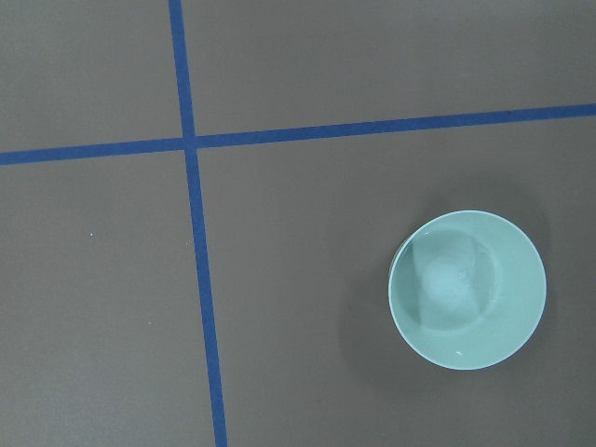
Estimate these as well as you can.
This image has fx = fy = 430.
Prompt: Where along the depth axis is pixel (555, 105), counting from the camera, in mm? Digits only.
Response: 367

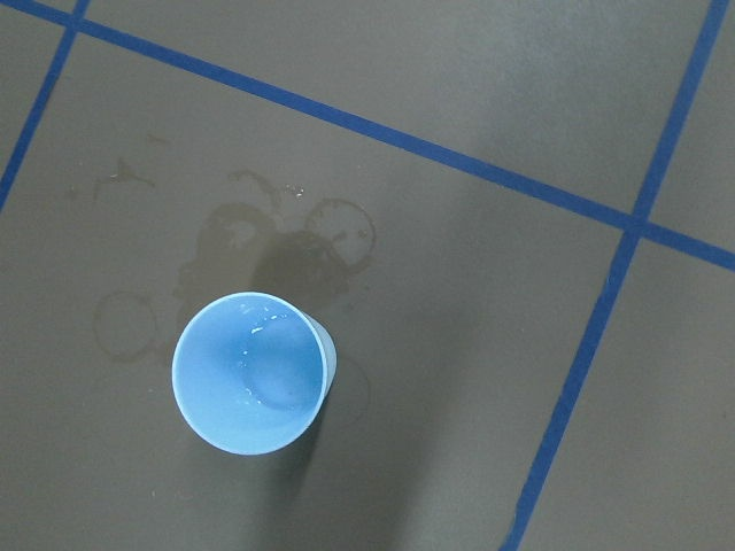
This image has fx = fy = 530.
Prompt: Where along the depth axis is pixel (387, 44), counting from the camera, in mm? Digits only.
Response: 359

